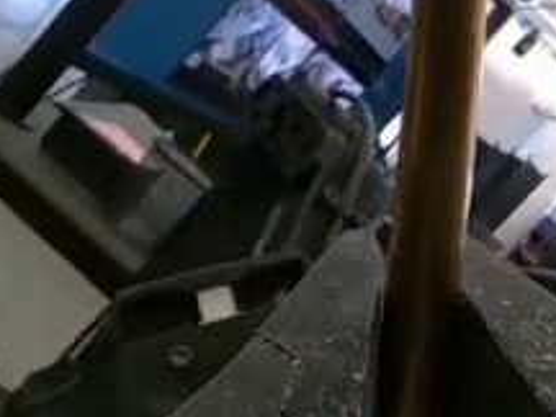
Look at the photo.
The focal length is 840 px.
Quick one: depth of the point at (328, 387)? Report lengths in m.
0.067

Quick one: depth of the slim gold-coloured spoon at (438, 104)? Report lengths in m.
0.084

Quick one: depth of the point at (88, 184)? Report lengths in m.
0.908

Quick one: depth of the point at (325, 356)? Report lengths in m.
0.073

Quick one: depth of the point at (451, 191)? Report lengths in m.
0.086

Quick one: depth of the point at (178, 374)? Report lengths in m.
0.213

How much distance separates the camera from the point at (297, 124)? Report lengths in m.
0.483

